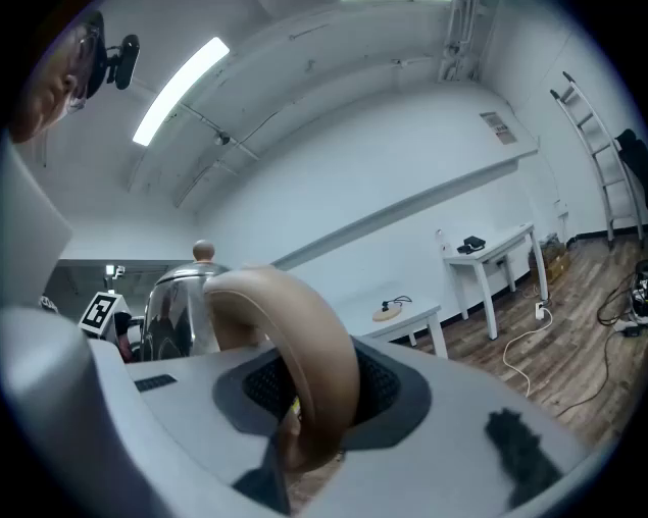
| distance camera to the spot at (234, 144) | 153.1 centimeters |
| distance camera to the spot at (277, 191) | 183.2 centimeters |
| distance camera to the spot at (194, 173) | 177.1 centimeters |
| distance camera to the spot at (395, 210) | 155.2 centimeters |
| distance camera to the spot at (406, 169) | 138.4 centimeters |
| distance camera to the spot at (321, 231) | 164.6 centimeters |
